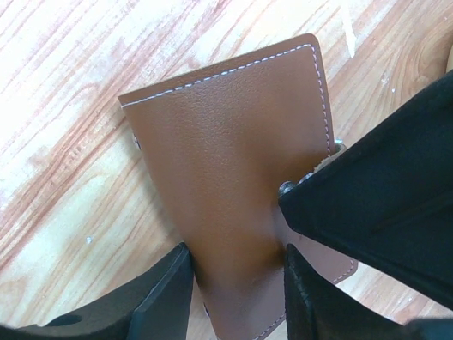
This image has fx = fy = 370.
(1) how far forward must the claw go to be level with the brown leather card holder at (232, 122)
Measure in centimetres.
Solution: 1.6 cm.
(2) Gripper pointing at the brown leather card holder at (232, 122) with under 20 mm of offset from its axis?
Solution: No
